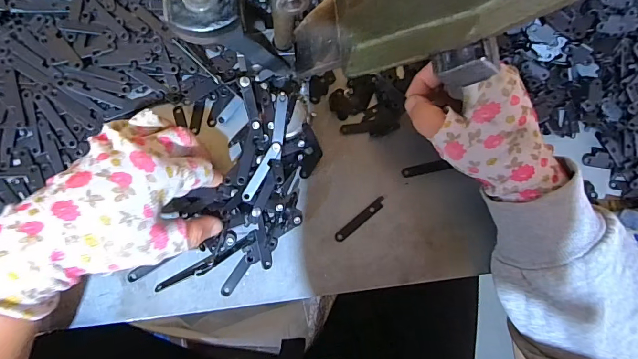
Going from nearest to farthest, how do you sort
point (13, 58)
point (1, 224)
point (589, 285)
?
1. point (1, 224)
2. point (589, 285)
3. point (13, 58)

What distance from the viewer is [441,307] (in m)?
0.521

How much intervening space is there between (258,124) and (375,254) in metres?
0.146

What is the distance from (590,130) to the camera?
360 mm

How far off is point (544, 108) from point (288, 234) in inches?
10.16

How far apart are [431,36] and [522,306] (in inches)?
9.98

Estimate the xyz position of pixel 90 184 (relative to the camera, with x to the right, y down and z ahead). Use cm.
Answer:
(-13.3, 0.3, 22.3)

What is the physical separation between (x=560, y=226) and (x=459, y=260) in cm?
8.6

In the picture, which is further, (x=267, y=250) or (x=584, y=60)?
(x=584, y=60)

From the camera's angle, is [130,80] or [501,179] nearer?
[501,179]

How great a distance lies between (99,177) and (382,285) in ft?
0.743

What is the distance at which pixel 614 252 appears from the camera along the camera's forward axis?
280 mm

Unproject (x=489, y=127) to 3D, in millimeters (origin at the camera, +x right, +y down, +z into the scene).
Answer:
(118, -36, 264)

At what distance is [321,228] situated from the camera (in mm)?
325

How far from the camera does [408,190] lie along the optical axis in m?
0.339

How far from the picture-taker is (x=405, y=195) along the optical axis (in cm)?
33.7

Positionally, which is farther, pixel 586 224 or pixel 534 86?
pixel 534 86

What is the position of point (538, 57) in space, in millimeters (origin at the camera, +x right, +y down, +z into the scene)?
(200, -111, 349)

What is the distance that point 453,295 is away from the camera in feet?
1.703

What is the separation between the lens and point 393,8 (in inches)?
5.88

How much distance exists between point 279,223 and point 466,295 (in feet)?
1.102

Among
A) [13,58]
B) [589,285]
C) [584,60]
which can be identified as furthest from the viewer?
[584,60]

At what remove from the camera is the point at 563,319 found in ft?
0.919
